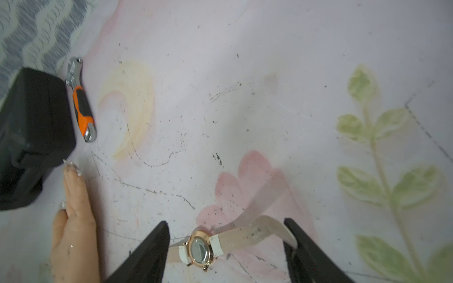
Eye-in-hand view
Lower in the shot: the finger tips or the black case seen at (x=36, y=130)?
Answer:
The finger tips
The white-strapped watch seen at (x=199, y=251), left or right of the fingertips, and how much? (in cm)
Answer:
Left: 2.7 cm
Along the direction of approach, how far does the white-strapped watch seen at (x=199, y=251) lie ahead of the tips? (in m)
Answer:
~0.036 m
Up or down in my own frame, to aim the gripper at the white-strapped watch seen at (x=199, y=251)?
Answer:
Down
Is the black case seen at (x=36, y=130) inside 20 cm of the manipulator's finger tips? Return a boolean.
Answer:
False
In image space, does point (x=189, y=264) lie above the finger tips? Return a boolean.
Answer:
False
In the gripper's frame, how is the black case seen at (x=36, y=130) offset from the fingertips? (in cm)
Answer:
Left: 32.0 cm, down: 2.1 cm, forward: 18.1 cm
